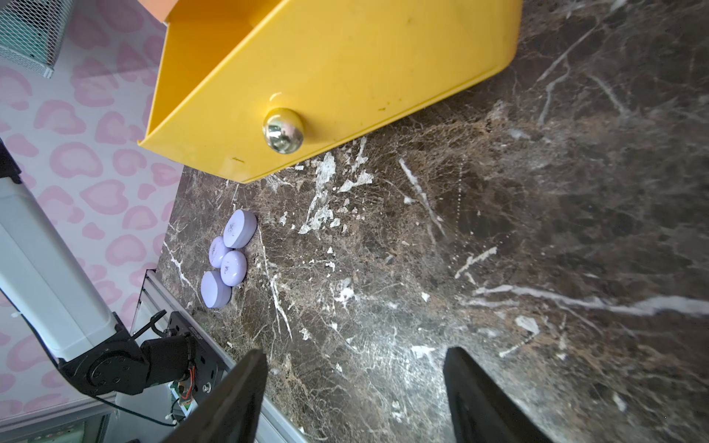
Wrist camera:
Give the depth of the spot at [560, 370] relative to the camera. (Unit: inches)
Approx. 6.3 in.
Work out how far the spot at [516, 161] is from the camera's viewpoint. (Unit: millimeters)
Approx. 193 mm.
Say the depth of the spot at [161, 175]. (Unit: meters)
Approx. 0.611 m.
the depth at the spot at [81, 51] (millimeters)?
Approx. 480 mm.
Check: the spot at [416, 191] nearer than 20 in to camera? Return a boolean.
True
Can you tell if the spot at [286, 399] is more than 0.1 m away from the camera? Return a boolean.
True
